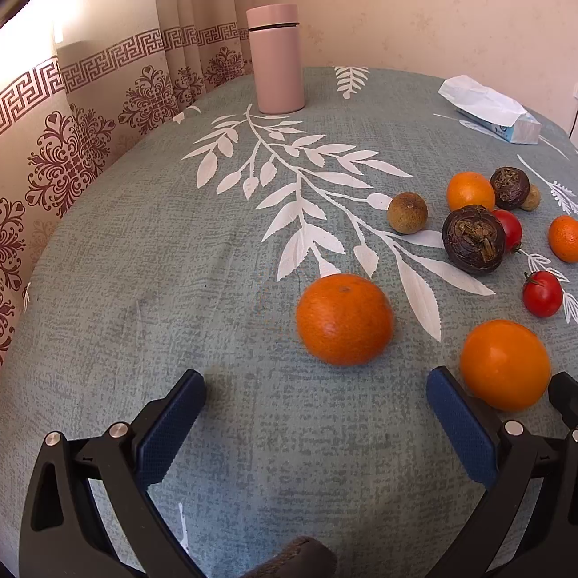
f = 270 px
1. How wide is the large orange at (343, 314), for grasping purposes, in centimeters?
3.8 cm.
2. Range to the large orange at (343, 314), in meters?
0.099 m.
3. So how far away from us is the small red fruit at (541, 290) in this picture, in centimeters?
11.7 cm.
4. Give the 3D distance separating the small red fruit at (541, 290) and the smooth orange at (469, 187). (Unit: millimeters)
82 mm.
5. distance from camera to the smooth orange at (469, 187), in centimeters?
15.3 cm.
